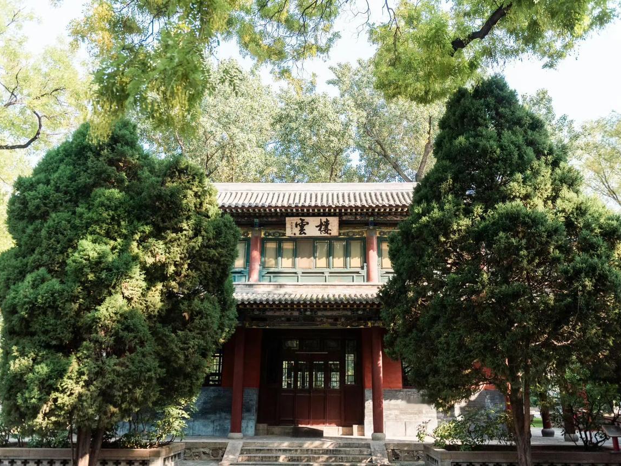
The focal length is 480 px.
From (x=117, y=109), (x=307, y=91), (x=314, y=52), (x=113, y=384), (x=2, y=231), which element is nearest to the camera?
(x=117, y=109)

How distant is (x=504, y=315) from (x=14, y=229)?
6357mm

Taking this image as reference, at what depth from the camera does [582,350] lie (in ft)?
18.3

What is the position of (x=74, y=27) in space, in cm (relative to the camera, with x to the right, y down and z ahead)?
(-304, -266, 622)

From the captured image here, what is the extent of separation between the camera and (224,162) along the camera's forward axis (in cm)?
2198

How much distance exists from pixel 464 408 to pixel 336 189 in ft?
22.4

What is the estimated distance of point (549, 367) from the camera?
582 cm

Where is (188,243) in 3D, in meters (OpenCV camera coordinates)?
(-1.63, 0.14, 6.47)

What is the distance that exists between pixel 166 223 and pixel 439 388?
162 inches

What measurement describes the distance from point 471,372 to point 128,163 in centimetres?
533

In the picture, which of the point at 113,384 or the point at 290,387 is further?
the point at 290,387

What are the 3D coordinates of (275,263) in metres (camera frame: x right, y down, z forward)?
(-0.89, 0.78, 12.11)

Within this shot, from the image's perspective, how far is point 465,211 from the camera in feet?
20.8

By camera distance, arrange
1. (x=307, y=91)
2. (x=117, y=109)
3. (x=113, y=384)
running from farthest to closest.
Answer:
(x=307, y=91), (x=113, y=384), (x=117, y=109)

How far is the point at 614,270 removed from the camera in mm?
5549

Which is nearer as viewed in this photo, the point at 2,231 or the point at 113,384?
the point at 113,384

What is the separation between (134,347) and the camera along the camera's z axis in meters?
5.88

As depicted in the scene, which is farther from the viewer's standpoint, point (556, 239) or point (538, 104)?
point (538, 104)

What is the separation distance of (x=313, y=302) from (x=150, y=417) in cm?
384

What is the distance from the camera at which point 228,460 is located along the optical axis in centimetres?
893

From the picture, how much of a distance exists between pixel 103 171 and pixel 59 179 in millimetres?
571

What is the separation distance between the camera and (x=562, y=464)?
6.53 metres

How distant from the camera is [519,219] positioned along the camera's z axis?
5727 millimetres
